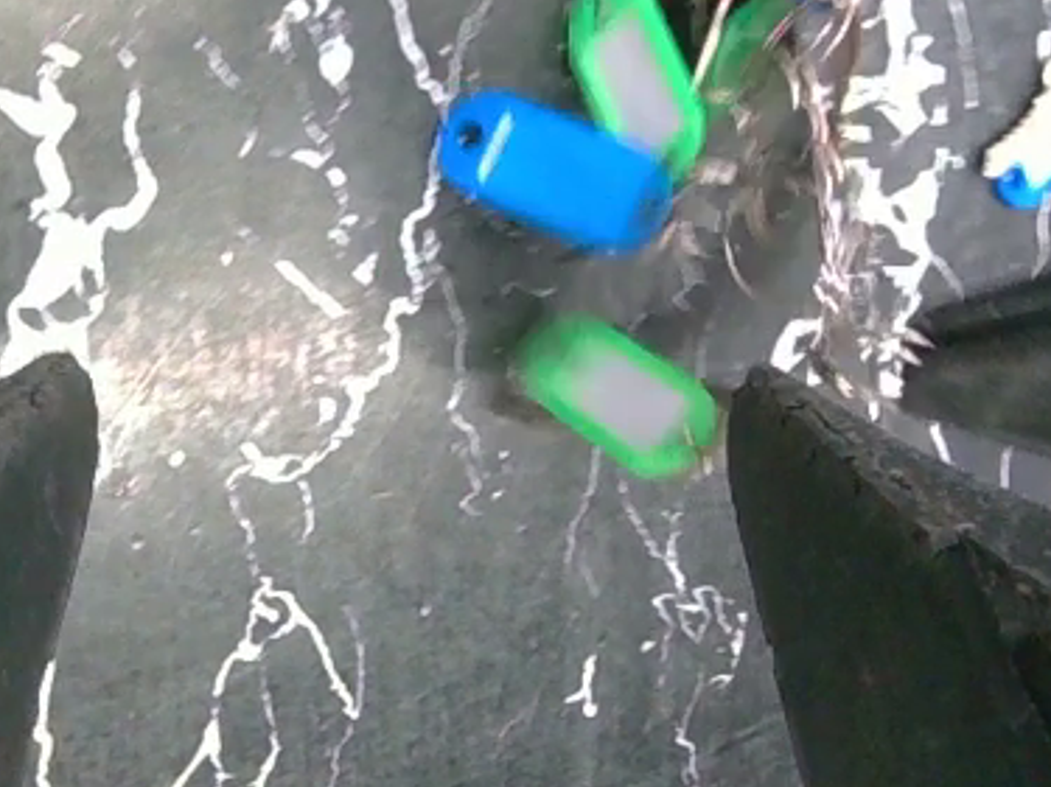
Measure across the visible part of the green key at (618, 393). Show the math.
Actual size ≈ 2.4 cm
Opposite edges: (584, 441), (650, 351)
Apparent size = √((650 − 584)² + (441 − 351)²) = 112 px
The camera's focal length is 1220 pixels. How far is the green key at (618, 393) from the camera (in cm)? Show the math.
Depth = focal length × actual size / apparent size = 1220 × 2.4 / 112 = 26.1 cm
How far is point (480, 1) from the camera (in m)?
0.249
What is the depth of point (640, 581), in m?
0.295
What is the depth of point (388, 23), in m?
0.240
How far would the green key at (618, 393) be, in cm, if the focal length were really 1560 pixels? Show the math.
Depth = focal length × actual size / apparent size = 1560 × 2.4 / 112 = 33.4 cm
